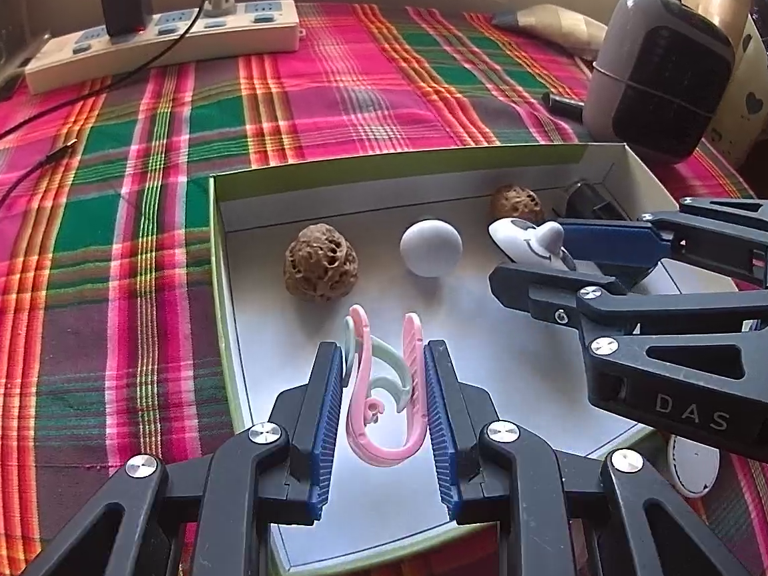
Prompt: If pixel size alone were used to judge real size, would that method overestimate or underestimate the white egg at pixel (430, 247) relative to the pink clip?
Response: underestimate

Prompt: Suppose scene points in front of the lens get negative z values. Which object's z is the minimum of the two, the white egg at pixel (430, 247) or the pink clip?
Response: the white egg

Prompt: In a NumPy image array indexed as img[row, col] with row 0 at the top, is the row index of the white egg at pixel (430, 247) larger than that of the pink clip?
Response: no

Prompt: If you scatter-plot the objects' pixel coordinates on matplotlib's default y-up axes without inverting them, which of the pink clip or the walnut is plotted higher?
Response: the pink clip

